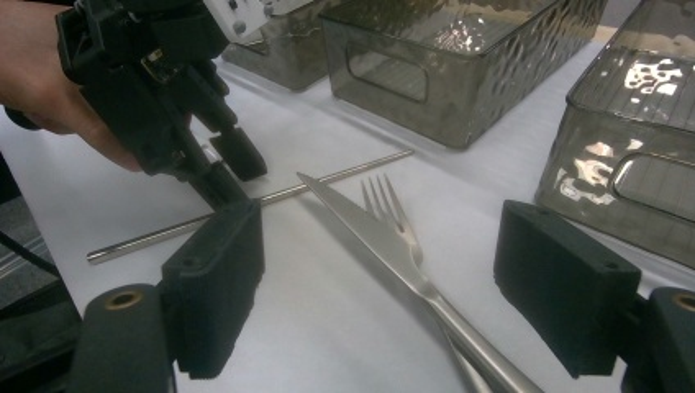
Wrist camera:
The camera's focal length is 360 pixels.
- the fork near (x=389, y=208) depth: 24.2 centimeters
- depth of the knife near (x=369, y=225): 21.9 centimeters
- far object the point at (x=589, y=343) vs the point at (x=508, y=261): the point at (x=508, y=261)
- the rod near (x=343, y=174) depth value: 27.0 centimeters
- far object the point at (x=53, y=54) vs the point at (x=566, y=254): the point at (x=53, y=54)
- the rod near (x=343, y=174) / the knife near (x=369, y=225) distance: 6.4 centimeters
